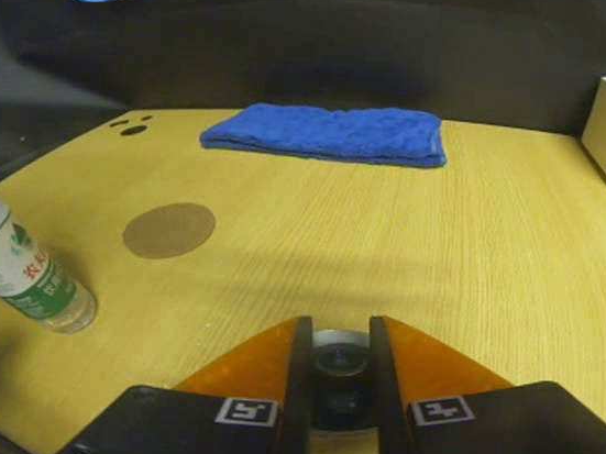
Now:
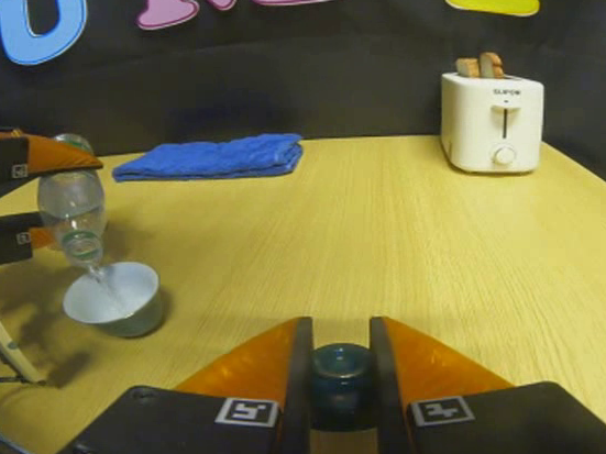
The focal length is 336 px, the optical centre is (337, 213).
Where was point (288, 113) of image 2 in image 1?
[423, 87]
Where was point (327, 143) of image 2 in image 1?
[462, 128]
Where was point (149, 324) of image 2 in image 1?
hidden
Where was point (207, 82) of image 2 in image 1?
[338, 40]
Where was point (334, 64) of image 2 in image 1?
[496, 53]
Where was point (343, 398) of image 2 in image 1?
on the gripper
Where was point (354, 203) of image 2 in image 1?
[538, 236]
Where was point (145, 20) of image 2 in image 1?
out of view
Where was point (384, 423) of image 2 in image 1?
on the gripper
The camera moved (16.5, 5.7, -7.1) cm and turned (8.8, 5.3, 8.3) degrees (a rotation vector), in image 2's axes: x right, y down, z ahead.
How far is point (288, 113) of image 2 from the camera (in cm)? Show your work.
In image 1: (423, 87)
Lens distortion: too large to triangulate
Depth by eye ≈ 59.3 cm
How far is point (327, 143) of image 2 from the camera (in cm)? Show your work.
In image 1: (462, 128)
Lens distortion: too large to triangulate
Depth by eye ≈ 60.4 cm
